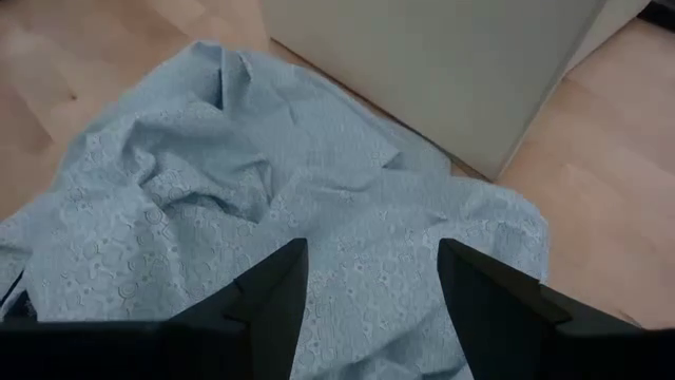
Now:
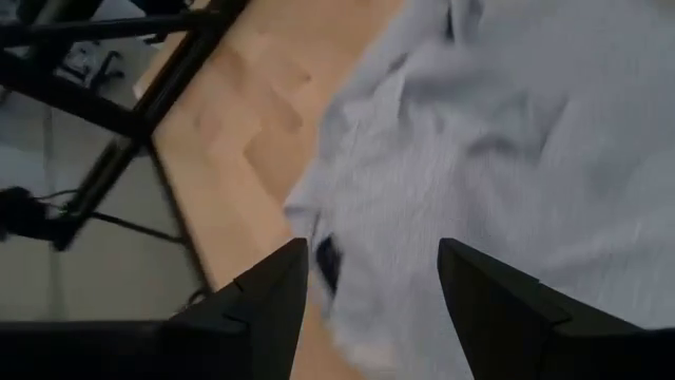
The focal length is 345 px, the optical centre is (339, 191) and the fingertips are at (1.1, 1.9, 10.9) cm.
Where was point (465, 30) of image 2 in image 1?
[236, 96]
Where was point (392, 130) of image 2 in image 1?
[111, 167]
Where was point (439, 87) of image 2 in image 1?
[178, 137]
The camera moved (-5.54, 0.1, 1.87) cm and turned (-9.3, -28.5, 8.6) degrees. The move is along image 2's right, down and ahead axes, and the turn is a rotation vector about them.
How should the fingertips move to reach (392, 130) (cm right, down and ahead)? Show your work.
In image 1: (111, 167)
Lens distortion: small
With the camera's turn undone = (111, 167) rotated by (9.3, 28.5, -8.6) degrees = (302, 135)
Parallax in x = 302 - 392 = -90 px
Pixels from centre = 302 - 339 = -37 px
Depth = (focal length × move right - pixels from centre × move ahead) / parallax = (345 × (-5.54) - (-37) × 1.87) / (-90) = (-1911.3 - (-69.19)) / (-90) = -1842.11 / (-90) = 20.5 cm
Right of the camera = (x - centre x) × depth / focal length = (392 - 339) × 20.5 / 345 = 3.1 cm
Down from the camera = (y - centre y) × depth / focal length = (130 - 191) × 20.5 / 345 = -3.6 cm
From the fingertips = (right, down, depth) - fingertips = (3.1, -3.6, 20.5) - (1.1, 1.9, 10.9) = (2.0, -5.5, 9.6) cm
Is that point where the fingertips would close? no
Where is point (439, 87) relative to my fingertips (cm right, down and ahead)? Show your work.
In image 1: (178, 137)
Lens distortion: small
With the camera's turn undone = (178, 137) rotated by (9.3, 28.5, -8.6) degrees = (348, 96)
Parallax in x = 348 - 439 = -91 px
Pixels from centre = 348 - 339 = 9 px
Depth = (focal length × move right - pixels from centre × move ahead) / parallax = (345 × (-5.54) - 9 × 1.87) / (-91) = (-1911.3 - 16.83) / (-91) = -1928.13 / (-91) = 21.2 cm
Right of the camera = (x - centre x) × depth / focal length = (439 - 339) × 21.2 / 345 = 6.1 cm
Down from the camera = (y - centre y) × depth / focal length = (87 - 191) × 21.2 / 345 = -6.4 cm
From the fingertips = (right, down, depth) - fingertips = (6.1, -6.4, 21.2) - (1.1, 1.9, 10.9) = (5.0, -8.3, 10.3) cm
Is that point where the fingertips would close? no
